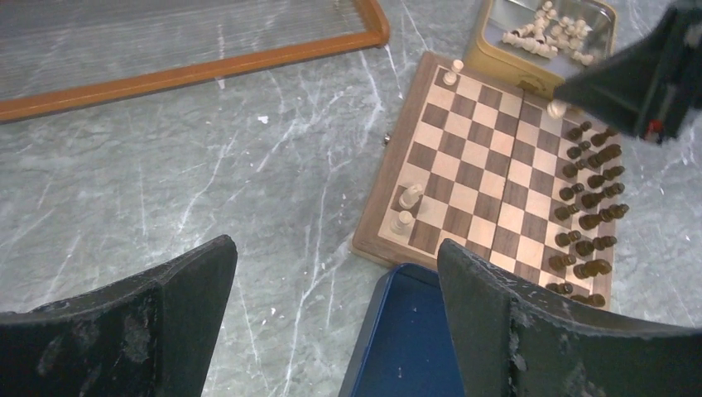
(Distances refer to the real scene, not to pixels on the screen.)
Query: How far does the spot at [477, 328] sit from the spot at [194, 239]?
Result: 33.0 cm.
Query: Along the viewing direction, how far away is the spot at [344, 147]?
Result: 43.2 cm.
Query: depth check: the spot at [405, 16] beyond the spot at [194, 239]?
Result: Yes.
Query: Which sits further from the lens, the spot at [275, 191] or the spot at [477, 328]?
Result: The spot at [275, 191].
